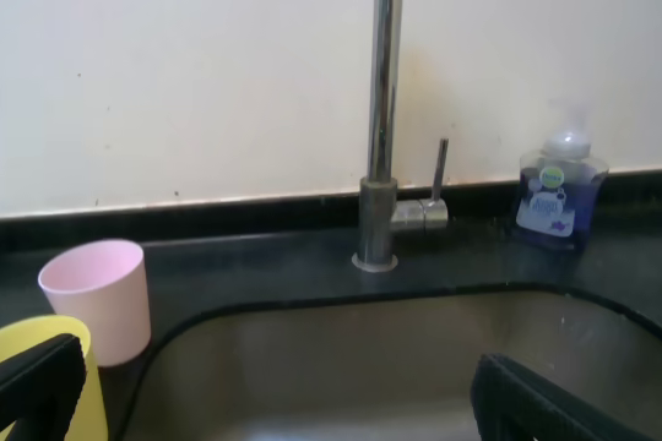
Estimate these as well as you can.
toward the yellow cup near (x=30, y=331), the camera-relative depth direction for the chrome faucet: closer
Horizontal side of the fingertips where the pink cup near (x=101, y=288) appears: left
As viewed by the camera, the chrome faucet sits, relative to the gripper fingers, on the right.
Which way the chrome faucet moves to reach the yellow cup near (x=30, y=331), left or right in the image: left.
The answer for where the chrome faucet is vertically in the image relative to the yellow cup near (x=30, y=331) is up.
